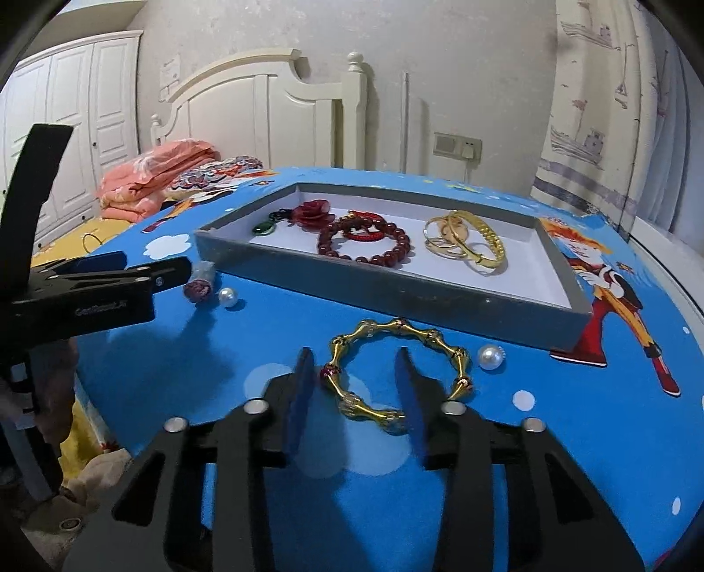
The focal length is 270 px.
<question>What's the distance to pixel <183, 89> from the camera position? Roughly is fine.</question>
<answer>40 inches</answer>
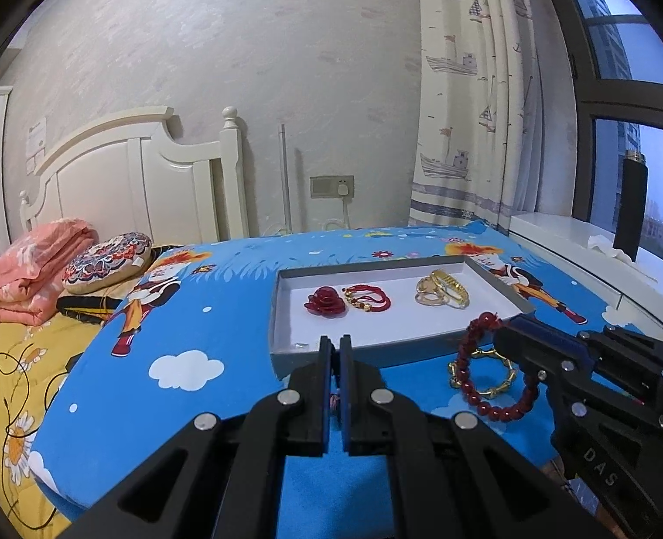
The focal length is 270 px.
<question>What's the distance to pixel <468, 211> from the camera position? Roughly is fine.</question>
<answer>31 inches</answer>
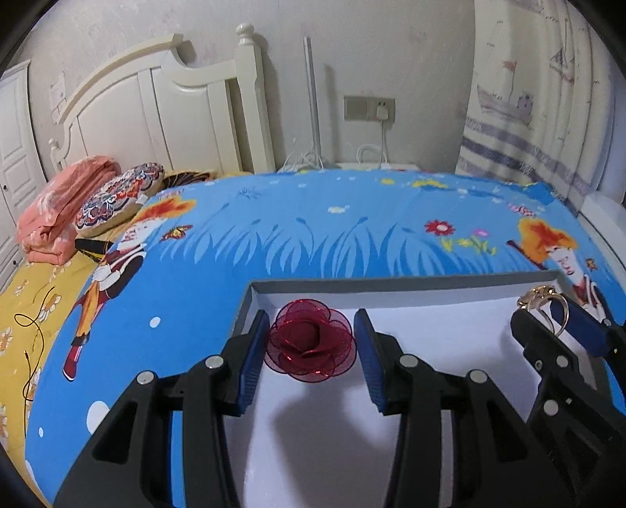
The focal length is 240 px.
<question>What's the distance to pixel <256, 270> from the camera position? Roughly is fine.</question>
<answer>9 inches</answer>
